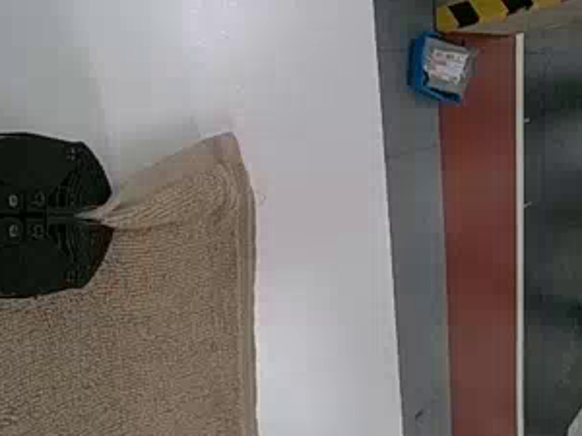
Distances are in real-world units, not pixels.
The vector from the point at column 231, row 382 to the point at column 501, row 336 has a length of 2648 mm.
From the camera's viewpoint, the closer of the point at column 231, row 382 and the point at column 526, row 355 is the point at column 231, row 382.
The direct distance between the point at column 301, row 249 and the point at column 526, row 355 works out to 2904 mm.
From the viewpoint of this photo, the point at column 501, row 336 is 2522 mm away.
